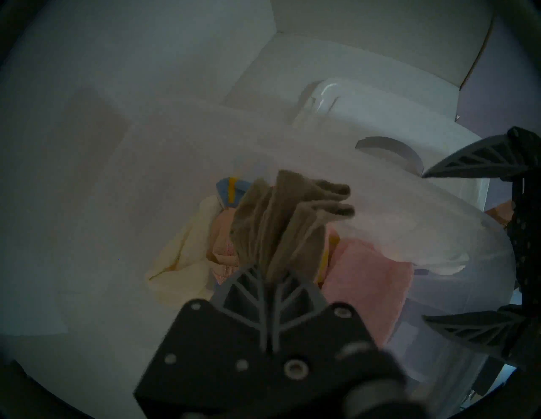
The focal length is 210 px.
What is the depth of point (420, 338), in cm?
28.2
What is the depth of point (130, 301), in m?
0.40
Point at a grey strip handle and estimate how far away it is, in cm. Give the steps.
Location: (384, 143)
Edge pixels: (363, 139), (423, 164)
Span in pixels = sqrt((423 - 363)^2 + (164 - 139)^2) = 65 px
Physical span: about 11.8 cm
Distance = focal length * physical span / span in pixels = 210 * 11.8 / 65 = 38.1 cm
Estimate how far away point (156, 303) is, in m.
0.39
